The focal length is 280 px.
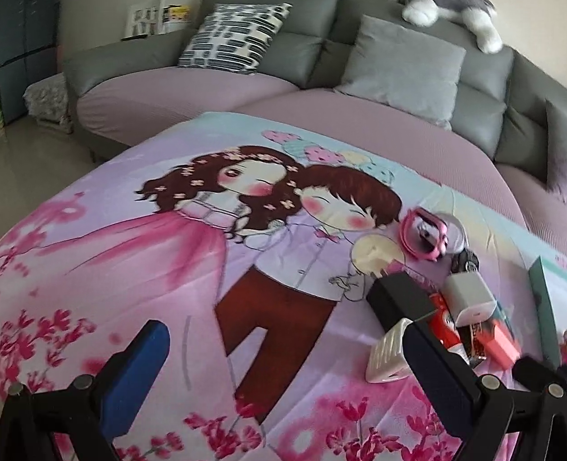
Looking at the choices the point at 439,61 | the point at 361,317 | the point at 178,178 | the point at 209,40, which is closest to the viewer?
the point at 361,317

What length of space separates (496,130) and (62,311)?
4.130ft

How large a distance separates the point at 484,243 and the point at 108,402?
42.2 centimetres

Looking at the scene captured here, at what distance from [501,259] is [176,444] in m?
0.415

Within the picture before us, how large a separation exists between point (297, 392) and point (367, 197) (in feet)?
0.841

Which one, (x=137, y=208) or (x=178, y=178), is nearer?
(x=137, y=208)

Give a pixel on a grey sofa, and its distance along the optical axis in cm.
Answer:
(330, 33), 97.3 cm

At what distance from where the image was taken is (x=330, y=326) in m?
0.205

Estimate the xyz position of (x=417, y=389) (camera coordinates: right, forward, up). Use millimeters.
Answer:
(103, 168, -120)

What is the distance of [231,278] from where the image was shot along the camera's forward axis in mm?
225

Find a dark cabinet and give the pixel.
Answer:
(22, 55)

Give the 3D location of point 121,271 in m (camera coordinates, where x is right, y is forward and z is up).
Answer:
(-0.139, 0.206, -0.034)

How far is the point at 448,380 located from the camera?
6.7 cm

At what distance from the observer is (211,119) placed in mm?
493

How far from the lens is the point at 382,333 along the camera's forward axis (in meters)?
0.205

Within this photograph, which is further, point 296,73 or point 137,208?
point 296,73

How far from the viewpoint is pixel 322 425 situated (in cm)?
14.5

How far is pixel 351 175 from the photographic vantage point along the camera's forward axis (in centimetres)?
38.1

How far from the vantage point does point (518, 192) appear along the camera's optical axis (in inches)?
23.60
